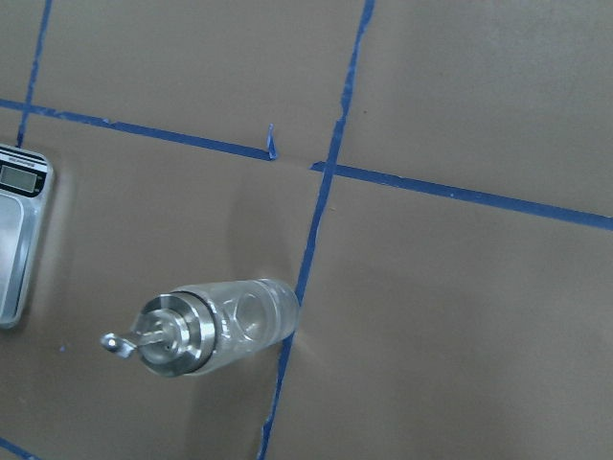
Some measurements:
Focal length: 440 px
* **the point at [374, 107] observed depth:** 41.1 cm
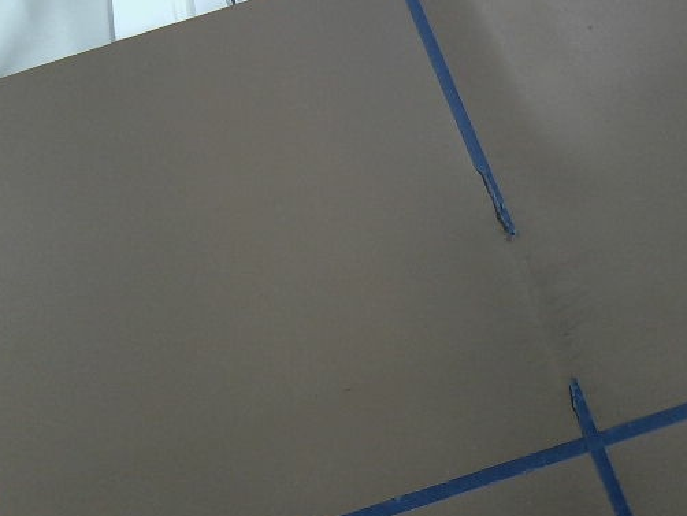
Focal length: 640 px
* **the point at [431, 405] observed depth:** 43.4 cm
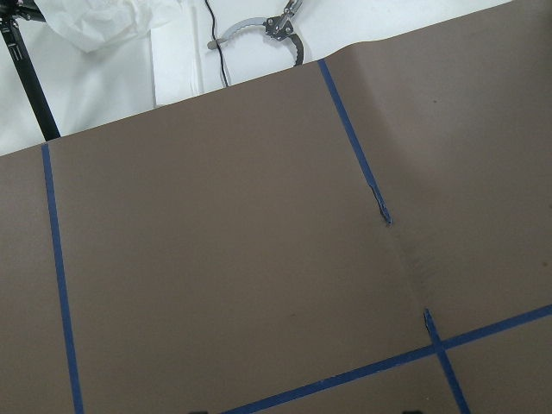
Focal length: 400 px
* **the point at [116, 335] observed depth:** 47.1 cm
